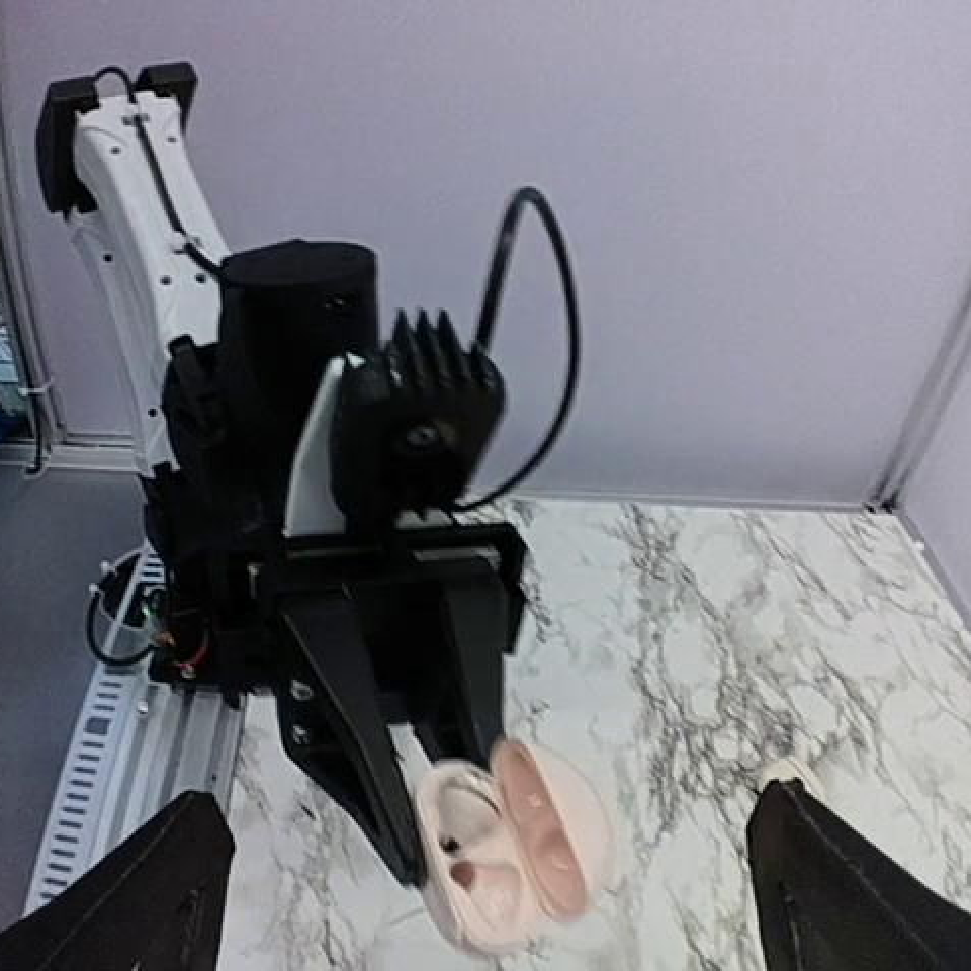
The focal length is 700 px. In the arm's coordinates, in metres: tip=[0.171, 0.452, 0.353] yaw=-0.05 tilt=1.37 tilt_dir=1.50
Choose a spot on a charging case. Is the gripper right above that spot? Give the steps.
Charging case: pixel (518, 830)
Where the gripper would land: (459, 936)
Error right in the picture: about 0.013 m
Error up in the picture: about 0.026 m
Picture right, in the arm's axes = (cos(yaw), sin(yaw)) = (cos(-0.05), sin(-0.05)) = (0.999, -0.050)
Picture up, in the arm's axes = (-sin(yaw), cos(yaw)) = (0.050, 0.999)
Move = error right * picture right + error up * picture up = 0.013 * (0.999, -0.050) + 0.026 * (0.050, 0.999) = (0.014, 0.025) m
Goal = tip + move = (0.171, 0.452) + (0.014, 0.025) = (0.185, 0.477) m
Distance to move = sqrt(0.014^2 + 0.025^2) = 0.029 m
Lined up (within 0.02 m)? 0.029 >= 0.02, so no
